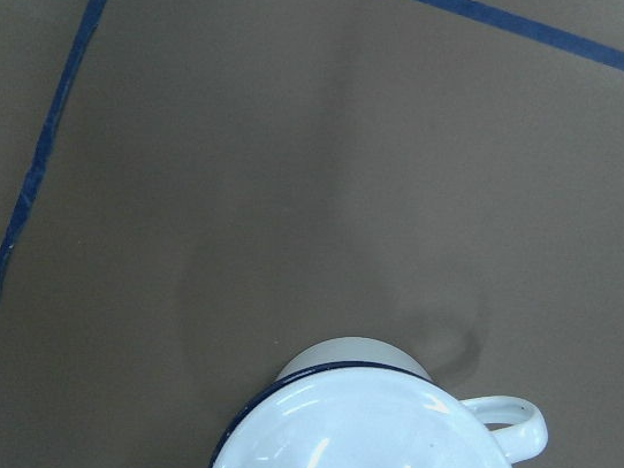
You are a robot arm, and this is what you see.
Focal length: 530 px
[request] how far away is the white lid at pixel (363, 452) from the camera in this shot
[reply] 17.4 centimetres.
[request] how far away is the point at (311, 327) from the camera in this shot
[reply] 29.2 centimetres.
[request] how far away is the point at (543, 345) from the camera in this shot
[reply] 28.2 centimetres.
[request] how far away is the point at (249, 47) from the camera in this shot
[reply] 30.0 centimetres.
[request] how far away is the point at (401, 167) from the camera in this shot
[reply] 29.1 centimetres.
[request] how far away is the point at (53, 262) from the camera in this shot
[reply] 30.5 centimetres.
